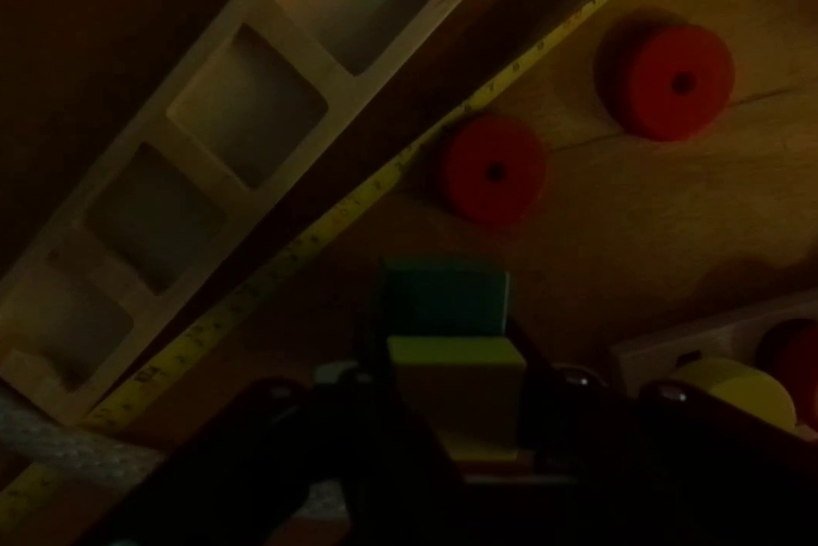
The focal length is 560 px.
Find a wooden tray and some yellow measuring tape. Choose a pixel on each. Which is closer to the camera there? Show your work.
Wooden tray: pixel (280, 74), depth ≈ 19.1 cm
Yellow measuring tape: pixel (28, 491), depth ≈ 22.9 cm
Depths: 19.1 < 22.9
Closer: wooden tray
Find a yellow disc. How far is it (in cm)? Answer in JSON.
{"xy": [733, 382], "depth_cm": 18.5}
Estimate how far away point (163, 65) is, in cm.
19.5
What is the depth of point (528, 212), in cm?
20.5
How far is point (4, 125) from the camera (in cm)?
20.0
